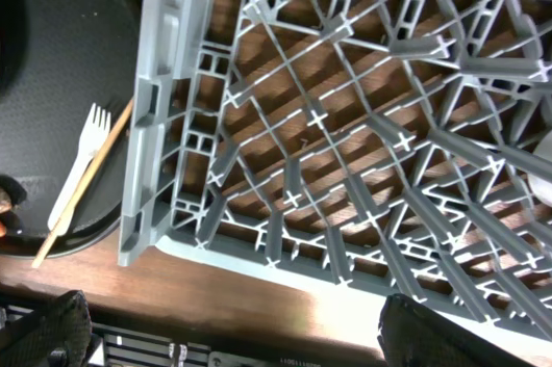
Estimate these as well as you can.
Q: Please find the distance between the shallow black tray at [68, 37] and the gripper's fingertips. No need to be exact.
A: 30 centimetres.
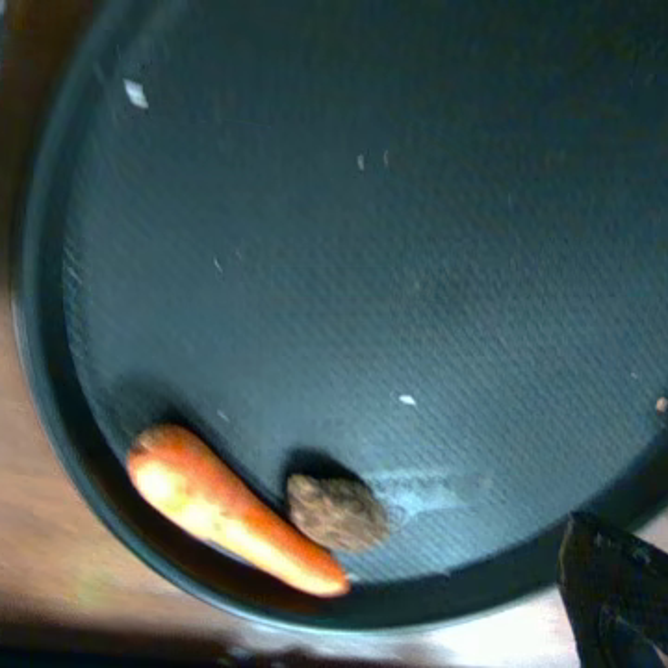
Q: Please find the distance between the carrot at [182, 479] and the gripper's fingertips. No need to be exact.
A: 15 centimetres.
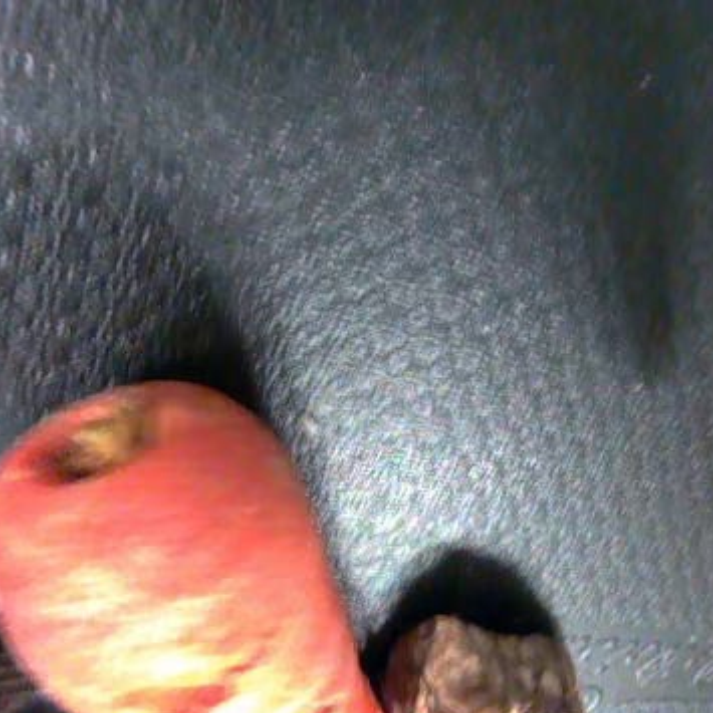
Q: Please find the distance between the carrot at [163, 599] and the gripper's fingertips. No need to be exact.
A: 4 centimetres.
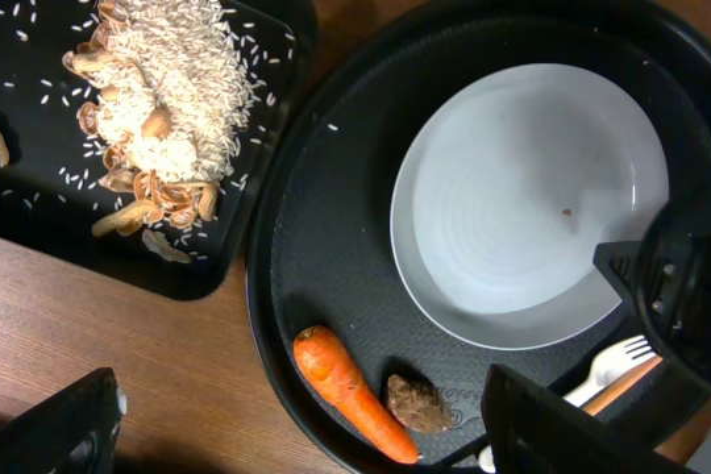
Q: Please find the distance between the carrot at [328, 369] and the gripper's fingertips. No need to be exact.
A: 19 centimetres.
